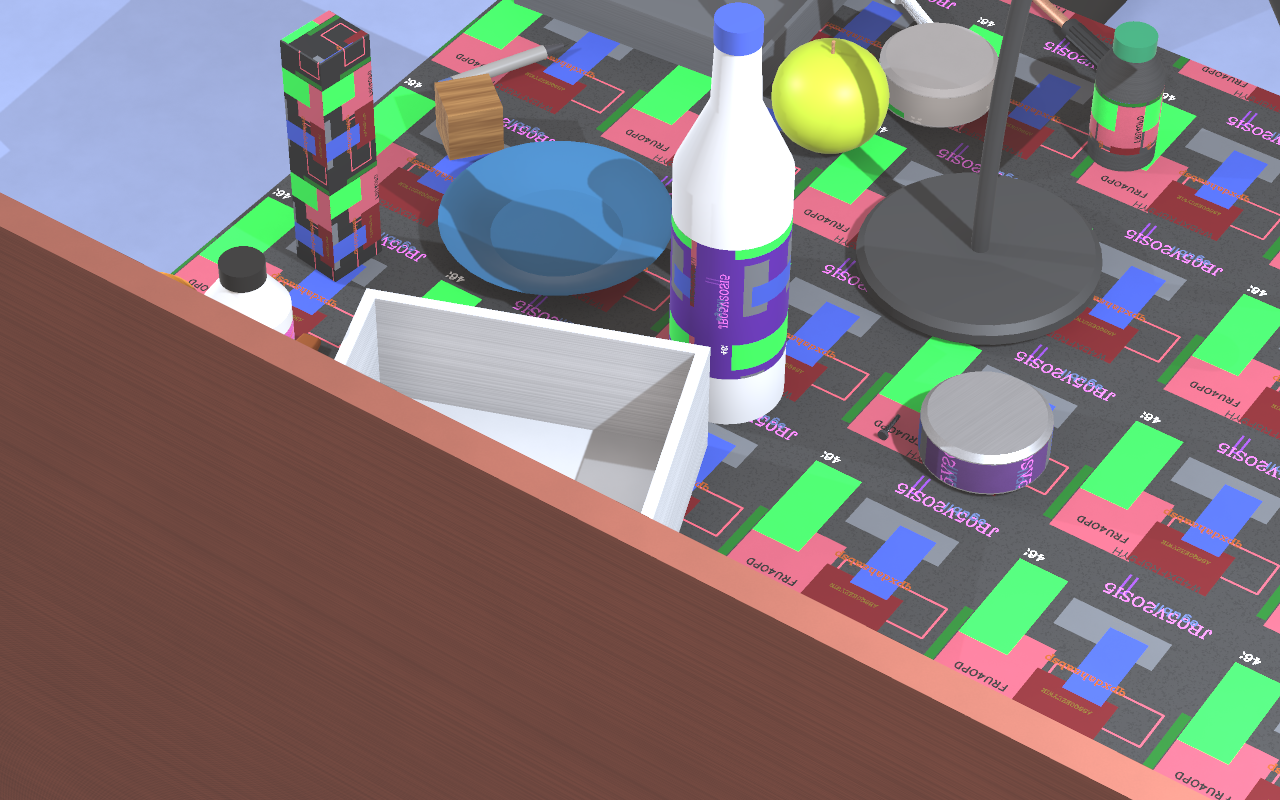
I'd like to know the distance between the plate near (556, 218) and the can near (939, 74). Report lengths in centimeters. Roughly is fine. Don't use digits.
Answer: thirty centimetres
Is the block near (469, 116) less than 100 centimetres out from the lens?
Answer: no
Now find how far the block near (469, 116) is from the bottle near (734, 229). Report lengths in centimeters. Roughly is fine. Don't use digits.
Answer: thirty-five centimetres
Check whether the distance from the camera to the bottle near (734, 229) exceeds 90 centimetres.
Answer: yes
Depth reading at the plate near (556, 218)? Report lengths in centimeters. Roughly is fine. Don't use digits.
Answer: two hundred thirty-seven centimetres
